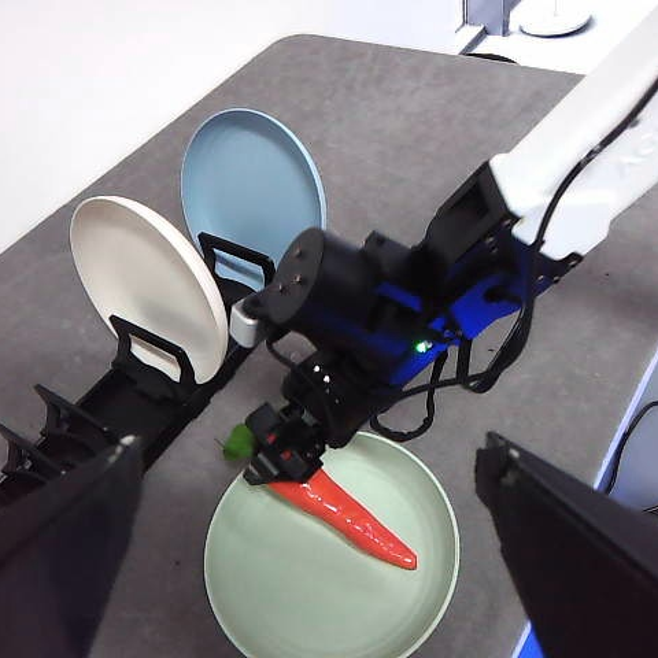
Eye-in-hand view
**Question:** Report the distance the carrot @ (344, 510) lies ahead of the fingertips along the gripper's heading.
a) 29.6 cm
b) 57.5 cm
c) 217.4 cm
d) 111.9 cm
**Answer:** a) 29.6 cm

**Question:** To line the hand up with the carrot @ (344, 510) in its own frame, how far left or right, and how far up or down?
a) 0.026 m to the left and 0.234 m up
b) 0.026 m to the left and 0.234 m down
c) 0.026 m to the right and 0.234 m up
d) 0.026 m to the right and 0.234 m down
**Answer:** d) 0.026 m to the right and 0.234 m down

